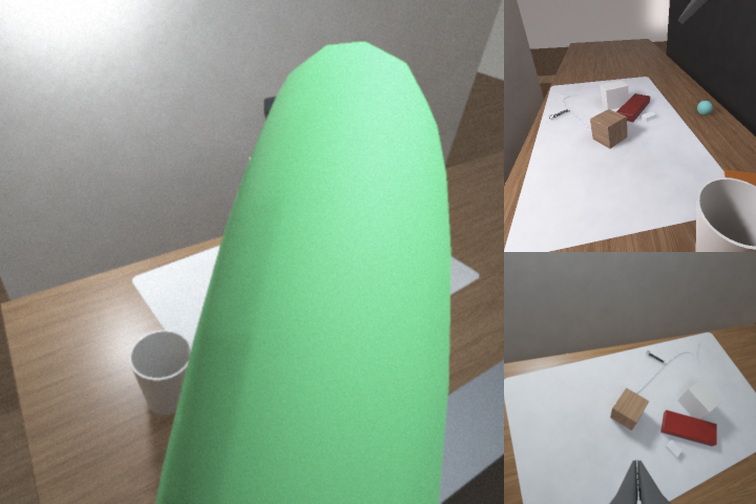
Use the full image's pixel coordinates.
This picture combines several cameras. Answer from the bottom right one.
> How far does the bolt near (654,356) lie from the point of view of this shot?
0.560 metres
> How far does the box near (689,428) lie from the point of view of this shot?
0.441 metres
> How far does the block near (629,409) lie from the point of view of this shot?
0.399 metres
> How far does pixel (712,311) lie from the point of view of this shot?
1.083 metres
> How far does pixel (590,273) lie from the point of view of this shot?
0.671 metres
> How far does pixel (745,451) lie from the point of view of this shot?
0.458 metres
